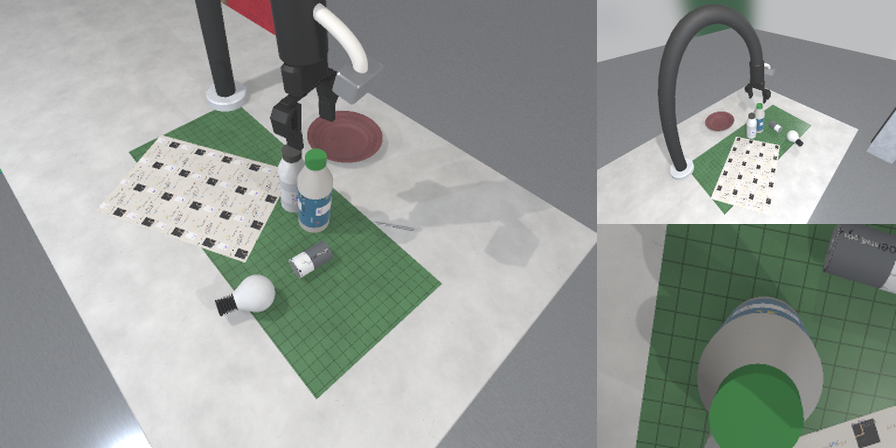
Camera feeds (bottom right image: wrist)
Find the depth of the bottle located at 760,393.
A) 0.133 m B) 0.191 m
A
Compute the depth of the battery located at 881,260 in camera coordinates.
A) 0.241 m B) 0.124 m
A
Taking 0.4 m as the threshold, is point 659,438 beyond it from the camera?
A) No B) Yes
A
Check if point 793,288 is closer to camera than point 867,253.
A) Yes B) No
B
Tell me if point 732,271 is nearer to the camera than 0.69 m.
A) No B) Yes
B
What's the spatial distance between the bottle located at 760,393 and the battery located at 881,260?
A) 0.144 m B) 0.537 m C) 0.278 m D) 1.037 m
A
